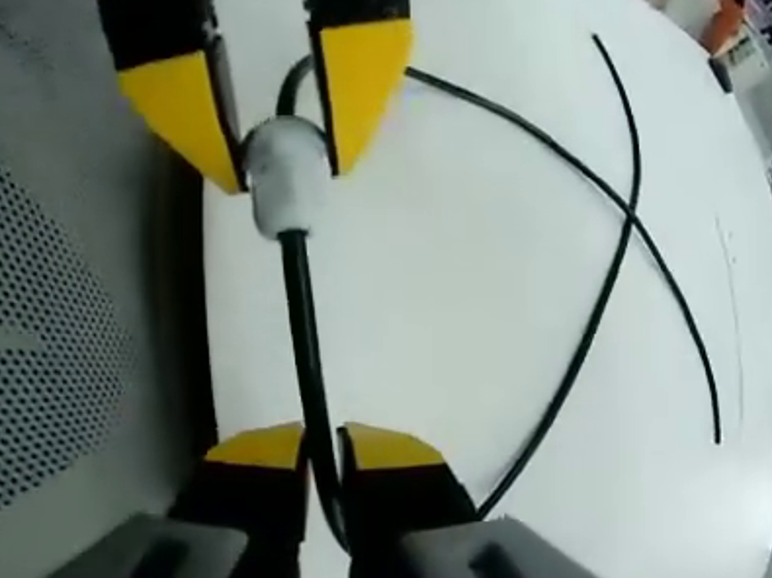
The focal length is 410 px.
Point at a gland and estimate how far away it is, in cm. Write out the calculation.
Position in the image: (278, 176)
Endpoints: (247, 183), (329, 168)
Span in pixels = √((329 − 247)² + (183 − 168)²) = 83 px
Real span ≈ 2.1 cm
Distance from the camera = focal length × real span ÷ span in pixels = 410 × 2.1 ÷ 83 = 10.4 cm
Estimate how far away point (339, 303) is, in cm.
19.0
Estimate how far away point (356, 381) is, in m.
0.18
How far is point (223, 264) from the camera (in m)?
0.18
